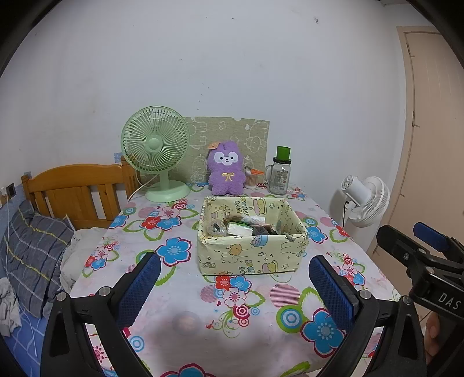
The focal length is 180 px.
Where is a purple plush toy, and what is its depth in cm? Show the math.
Location: (224, 160)
Opposite edges: (210, 169), (243, 167)
Apparent size = sqrt((243 - 210)^2 + (169 - 167)^2) = 33 px
True size ≈ 12.3 cm
Depth = focal length * true size / apparent size = 180 * 12.3 / 33 = 67.1 cm
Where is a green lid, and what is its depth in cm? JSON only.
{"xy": [282, 151], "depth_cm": 62.8}
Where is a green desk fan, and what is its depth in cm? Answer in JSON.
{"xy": [155, 138], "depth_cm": 44.8}
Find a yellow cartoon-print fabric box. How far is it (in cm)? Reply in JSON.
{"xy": [252, 254], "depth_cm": 29.7}
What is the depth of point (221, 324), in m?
0.23
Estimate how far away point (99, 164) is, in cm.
64.1
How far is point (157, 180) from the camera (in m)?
0.72
